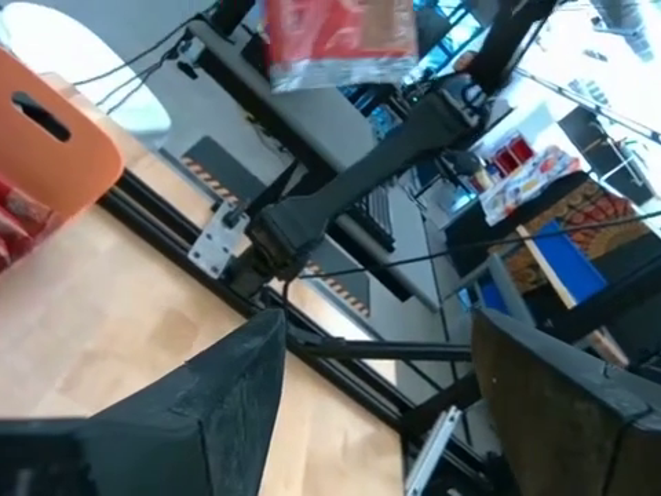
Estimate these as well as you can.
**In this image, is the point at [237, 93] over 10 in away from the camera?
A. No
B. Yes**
B.

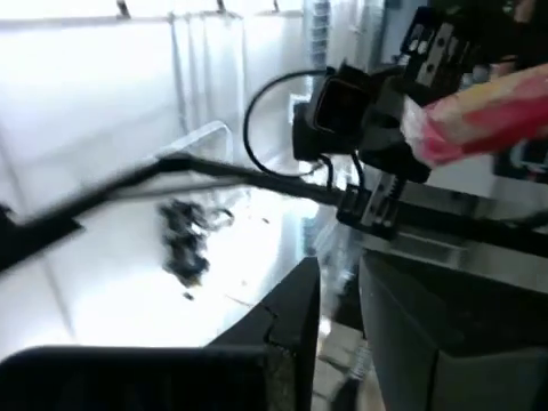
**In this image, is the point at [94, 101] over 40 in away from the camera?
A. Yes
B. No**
A.

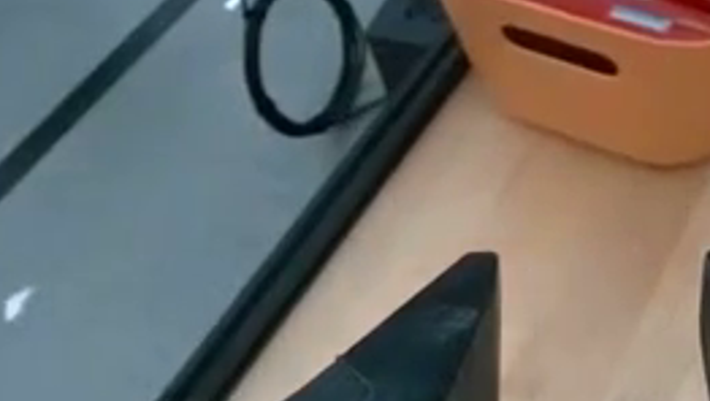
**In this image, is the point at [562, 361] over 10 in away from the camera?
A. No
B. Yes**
B.

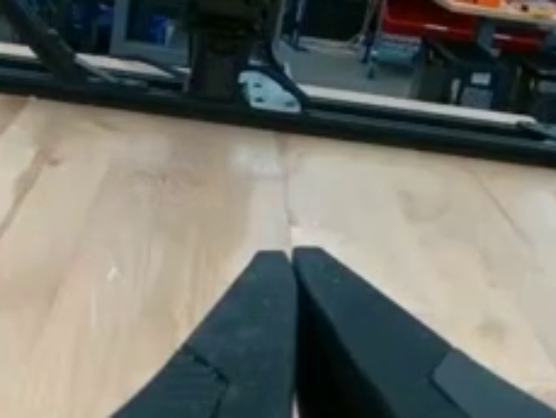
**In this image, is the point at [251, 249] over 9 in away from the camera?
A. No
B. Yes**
B.

